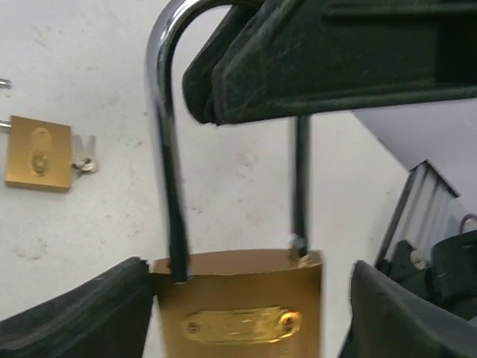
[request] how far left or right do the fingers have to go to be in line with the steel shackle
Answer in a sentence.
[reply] Laterally, the steel shackle lies away from the gripper tips by 12 mm left.
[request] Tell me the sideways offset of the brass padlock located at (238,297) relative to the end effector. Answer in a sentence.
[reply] For the fingers to line up with the brass padlock located at (238,297), the hand should shift 2 mm left.
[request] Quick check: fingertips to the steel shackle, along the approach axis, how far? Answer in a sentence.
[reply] Ignoring sideways offset, the steel shackle is ahead of the fingertips along the tool axis by 24 mm.
